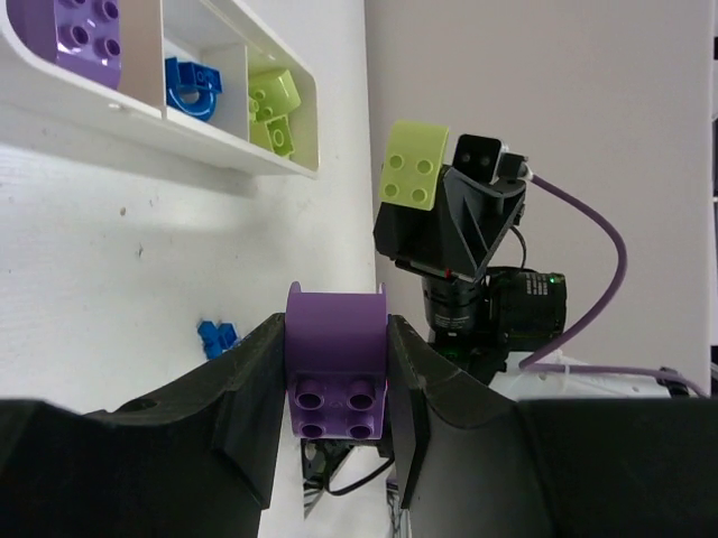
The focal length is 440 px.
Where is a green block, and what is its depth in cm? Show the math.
Pixel: (417, 145)
Edges: (404, 205), (421, 124)
Size in the image = sqrt((421 - 404)^2 + (205 - 124)^2) = 83 px
Real size ≈ 4.7 cm
Depth = focal length * real size / size in the image = 440 * 4.7 / 83 = 24.9 cm
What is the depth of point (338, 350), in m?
0.136
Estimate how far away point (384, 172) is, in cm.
25.9
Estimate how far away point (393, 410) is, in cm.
12.1
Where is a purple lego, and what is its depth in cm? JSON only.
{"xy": [334, 331], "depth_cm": 13.6}
